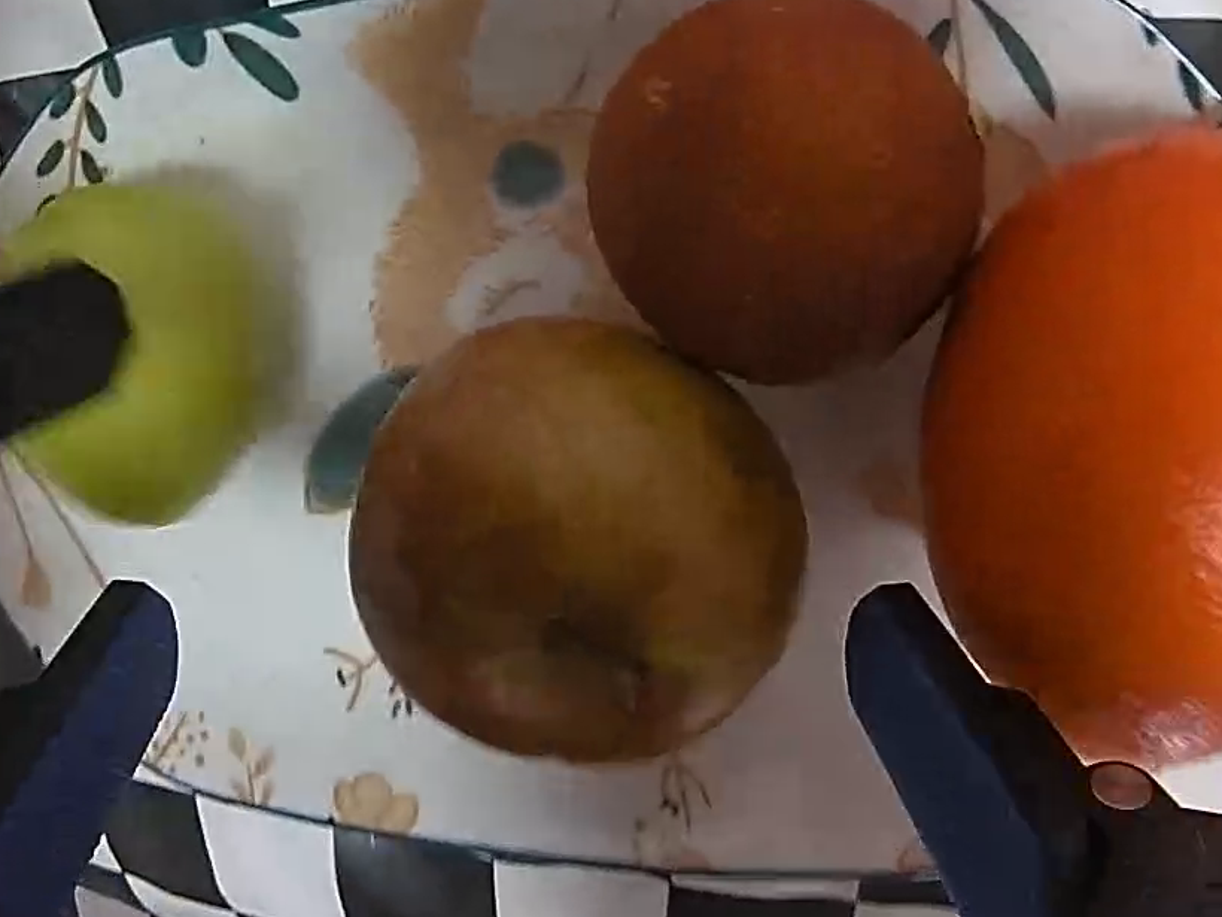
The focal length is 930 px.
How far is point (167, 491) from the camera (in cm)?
14.1
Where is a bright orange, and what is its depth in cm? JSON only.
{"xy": [1179, 433], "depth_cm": 7.9}
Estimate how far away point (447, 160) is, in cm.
15.9
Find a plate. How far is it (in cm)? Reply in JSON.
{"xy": [277, 75], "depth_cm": 16.1}
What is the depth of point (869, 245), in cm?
10.2
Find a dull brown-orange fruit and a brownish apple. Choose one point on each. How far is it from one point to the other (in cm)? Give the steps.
Dull brown-orange fruit: at (792, 187), depth: about 10.2 cm
Brownish apple: at (575, 537), depth: about 11.1 cm
Difference across the image: about 4.8 cm
Depth difference = 11.1 - 10.2 = 0.9 cm
Straight-line distance = sqrt(difference across the image^2 + depth difference^2) = sqrt(4.8^2 + 0.9^2) = 4.9 cm
